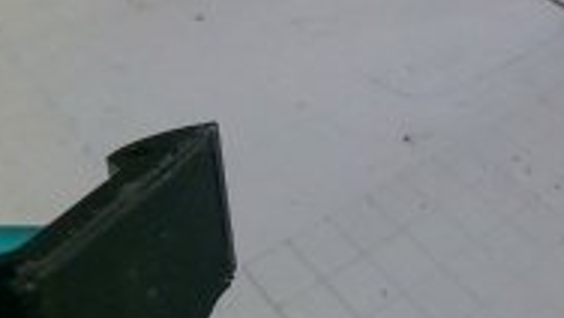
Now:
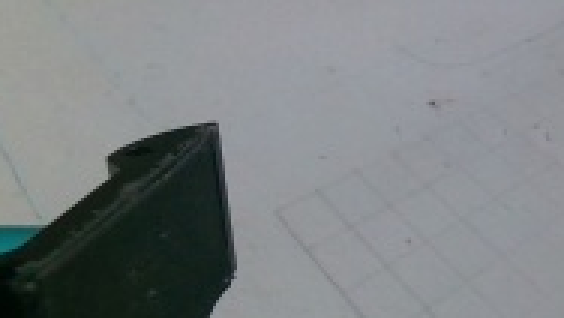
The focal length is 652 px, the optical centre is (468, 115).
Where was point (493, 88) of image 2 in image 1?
[470, 119]
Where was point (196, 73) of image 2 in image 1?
[157, 115]
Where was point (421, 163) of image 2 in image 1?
[396, 205]
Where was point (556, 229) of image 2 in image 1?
[539, 271]
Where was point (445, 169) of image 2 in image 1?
[421, 210]
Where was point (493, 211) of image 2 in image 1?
[473, 255]
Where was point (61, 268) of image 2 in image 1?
on the gripper
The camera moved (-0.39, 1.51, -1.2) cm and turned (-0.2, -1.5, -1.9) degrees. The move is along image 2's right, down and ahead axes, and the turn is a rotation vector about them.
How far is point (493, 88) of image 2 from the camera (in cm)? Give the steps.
Match in image 1: (470, 119)
Lens distortion: small
Without the rotation = (470, 119) rotated by (0.2, 1.5, 1.9) degrees = (487, 117)
Parallax in y = 117 - 88 = 29 px
Pixels from centre = 117 - 115 = 2 px
Depth = (focal length * move down - pixels from centre * move ahead) / parallax = (652 * 1.51 - 2 * (-1.2)) / 29 = (984.52 - (-2.4)) / 29 = 986.92 / 29 = 34.0 cm
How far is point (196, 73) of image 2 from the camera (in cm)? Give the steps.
Match in image 1: (157, 115)
Lens distortion: small
Without the rotation = (157, 115) rotated by (0.2, 1.5, 1.9) degrees = (178, 103)
Parallax in y = 103 - 73 = 30 px
Pixels from centre = 103 - 115 = -12 px
Depth = (focal length * move down - pixels from centre * move ahead) / parallax = (652 * 1.51 - (-12) * (-1.2)) / 30 = (984.52 - 14.4) / 30 = 970.12 / 30 = 32.3 cm
